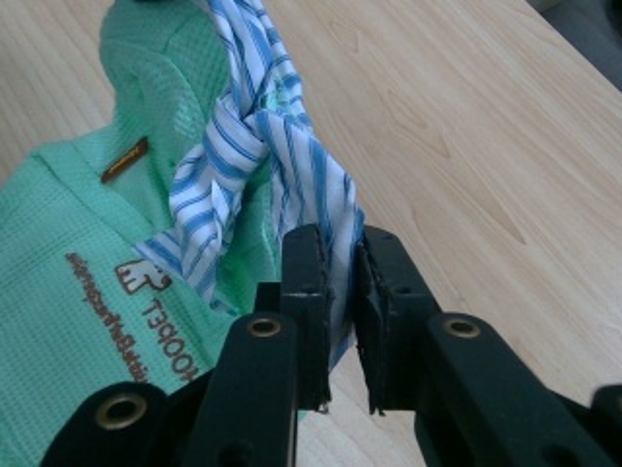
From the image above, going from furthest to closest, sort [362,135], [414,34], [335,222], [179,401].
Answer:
[414,34], [362,135], [335,222], [179,401]

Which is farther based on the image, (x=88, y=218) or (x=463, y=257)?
(x=463, y=257)

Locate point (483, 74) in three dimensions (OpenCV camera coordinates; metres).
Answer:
(0.127, -0.118, 0.315)

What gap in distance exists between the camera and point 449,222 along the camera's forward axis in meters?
0.254

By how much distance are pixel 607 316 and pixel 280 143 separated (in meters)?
0.253

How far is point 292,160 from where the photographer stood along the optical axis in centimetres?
9.2

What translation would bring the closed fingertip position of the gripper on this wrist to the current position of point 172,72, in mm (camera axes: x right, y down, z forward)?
(-47, -56, 10)

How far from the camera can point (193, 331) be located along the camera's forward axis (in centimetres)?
19.2

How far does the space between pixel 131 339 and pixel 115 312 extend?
0.57 inches

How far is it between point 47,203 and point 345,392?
0.557ft

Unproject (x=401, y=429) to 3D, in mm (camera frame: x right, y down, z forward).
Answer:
(43, 93, 201)

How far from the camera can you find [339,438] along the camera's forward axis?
193 millimetres

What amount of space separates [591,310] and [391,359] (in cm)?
23.3

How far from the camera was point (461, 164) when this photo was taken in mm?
275

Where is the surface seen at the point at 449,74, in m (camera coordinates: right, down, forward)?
(0.100, -0.115, 0.307)

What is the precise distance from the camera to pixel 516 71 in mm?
326

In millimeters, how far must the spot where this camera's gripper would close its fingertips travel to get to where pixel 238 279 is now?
33

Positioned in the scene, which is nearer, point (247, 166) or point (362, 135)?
point (247, 166)

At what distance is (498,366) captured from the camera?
0.206 feet

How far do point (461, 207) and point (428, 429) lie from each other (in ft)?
0.685

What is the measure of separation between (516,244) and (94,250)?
9.27 inches

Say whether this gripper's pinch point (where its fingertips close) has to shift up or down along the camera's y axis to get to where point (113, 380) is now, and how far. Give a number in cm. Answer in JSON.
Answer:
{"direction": "down", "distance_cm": 5.4}

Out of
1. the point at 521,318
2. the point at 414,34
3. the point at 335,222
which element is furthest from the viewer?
the point at 414,34

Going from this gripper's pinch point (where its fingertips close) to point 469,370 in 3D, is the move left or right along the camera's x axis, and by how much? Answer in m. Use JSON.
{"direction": "right", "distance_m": 0.017}

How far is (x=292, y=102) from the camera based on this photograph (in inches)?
4.08

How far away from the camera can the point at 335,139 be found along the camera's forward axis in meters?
0.260

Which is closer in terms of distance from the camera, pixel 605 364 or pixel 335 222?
pixel 335 222
